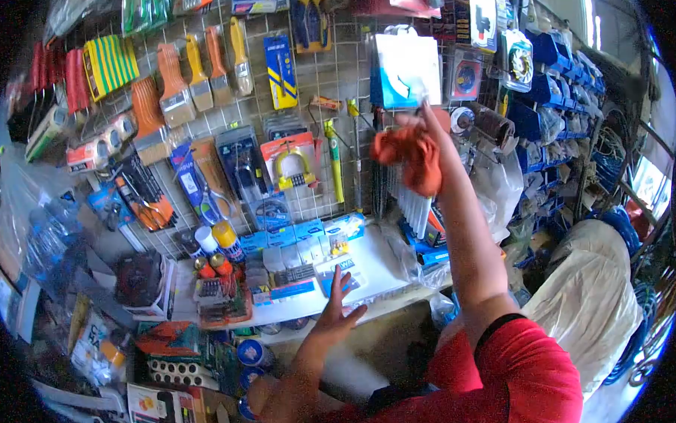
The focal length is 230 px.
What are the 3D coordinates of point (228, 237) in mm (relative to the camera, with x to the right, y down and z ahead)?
(-344, 85, 665)

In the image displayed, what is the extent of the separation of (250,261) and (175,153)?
1.354 ft

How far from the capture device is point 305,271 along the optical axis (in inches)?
28.70

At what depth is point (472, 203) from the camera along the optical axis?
0.333 metres

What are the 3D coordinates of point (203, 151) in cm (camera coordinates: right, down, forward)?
(-33.8, -14.7, 49.5)

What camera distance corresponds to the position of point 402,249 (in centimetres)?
75.5

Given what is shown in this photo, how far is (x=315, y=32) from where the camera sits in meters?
0.391

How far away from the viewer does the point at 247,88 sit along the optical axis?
390 millimetres

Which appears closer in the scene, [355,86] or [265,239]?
[355,86]

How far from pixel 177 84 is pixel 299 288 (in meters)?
0.660

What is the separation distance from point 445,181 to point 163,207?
2.170 feet

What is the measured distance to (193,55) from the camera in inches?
12.90

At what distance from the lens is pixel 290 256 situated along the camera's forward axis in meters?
0.730

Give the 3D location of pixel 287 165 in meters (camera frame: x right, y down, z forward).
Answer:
(-0.109, -0.100, 0.488)

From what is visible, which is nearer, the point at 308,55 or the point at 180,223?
the point at 308,55

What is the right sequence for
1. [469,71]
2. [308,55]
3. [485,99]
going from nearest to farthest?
[308,55] < [469,71] < [485,99]

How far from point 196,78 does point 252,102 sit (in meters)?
0.171

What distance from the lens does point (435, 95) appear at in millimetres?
368

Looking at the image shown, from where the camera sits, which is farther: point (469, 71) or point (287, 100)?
point (469, 71)

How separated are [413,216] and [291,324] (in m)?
0.661

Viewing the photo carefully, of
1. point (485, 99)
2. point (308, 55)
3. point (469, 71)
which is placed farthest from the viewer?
point (485, 99)

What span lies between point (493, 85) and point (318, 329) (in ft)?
3.026

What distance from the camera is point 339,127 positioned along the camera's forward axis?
62.8 centimetres
